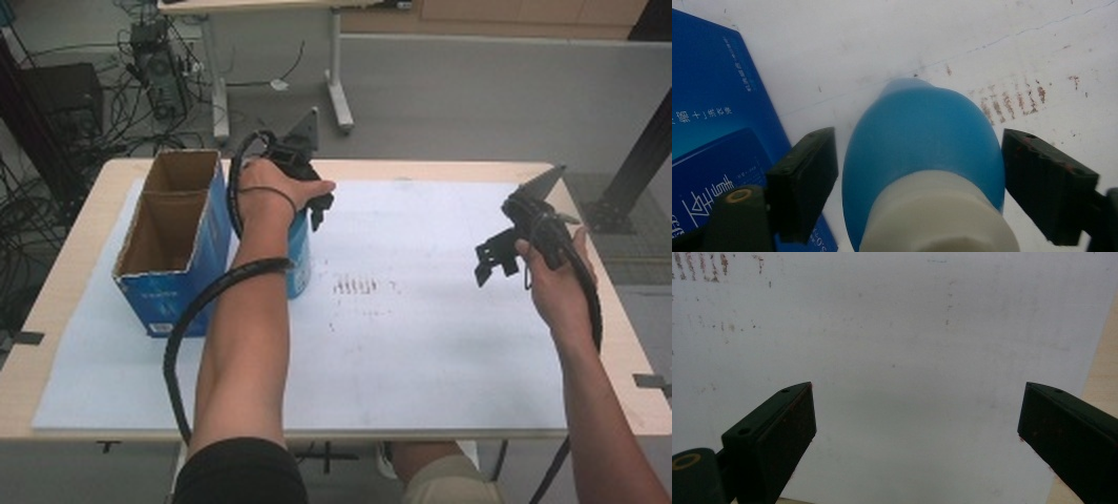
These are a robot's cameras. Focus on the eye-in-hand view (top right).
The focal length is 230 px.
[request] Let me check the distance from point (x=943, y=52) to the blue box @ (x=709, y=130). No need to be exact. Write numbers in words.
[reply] nineteen centimetres
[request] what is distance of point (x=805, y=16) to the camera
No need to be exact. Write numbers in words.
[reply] twenty-one centimetres
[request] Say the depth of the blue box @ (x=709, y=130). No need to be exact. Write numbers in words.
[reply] fourteen centimetres
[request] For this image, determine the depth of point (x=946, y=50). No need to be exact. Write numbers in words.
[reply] twenty-one centimetres
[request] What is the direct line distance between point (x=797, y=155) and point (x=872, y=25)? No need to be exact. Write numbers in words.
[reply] seventeen centimetres
